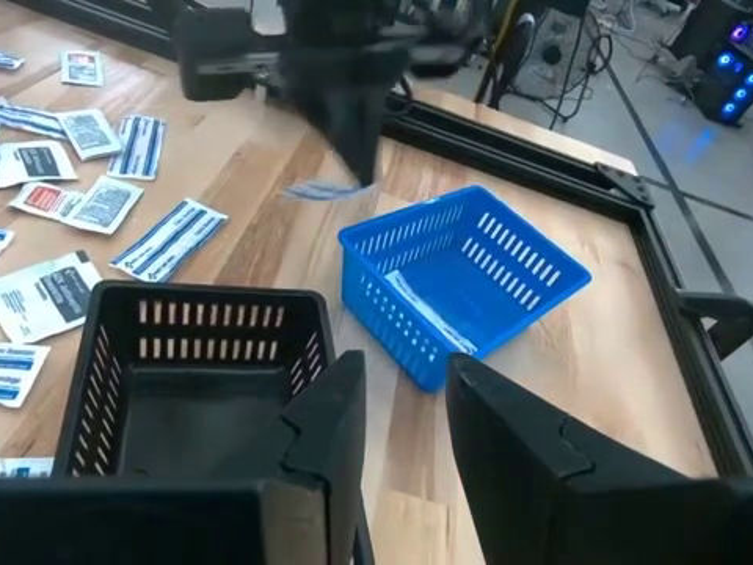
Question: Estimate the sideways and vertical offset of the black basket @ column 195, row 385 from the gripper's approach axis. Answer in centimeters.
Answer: left by 10.0 / down by 9.3

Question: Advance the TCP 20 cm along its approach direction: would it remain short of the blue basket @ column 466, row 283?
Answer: Yes

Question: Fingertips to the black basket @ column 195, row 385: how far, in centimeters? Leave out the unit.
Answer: 19.8

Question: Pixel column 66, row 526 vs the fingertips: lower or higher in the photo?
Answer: Lower

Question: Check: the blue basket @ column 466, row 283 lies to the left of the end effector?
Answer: No

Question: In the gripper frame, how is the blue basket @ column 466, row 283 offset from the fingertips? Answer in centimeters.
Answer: right by 7.3 / down by 8.4 / forward by 27.8

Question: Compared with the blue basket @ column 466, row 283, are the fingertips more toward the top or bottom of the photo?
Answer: Bottom

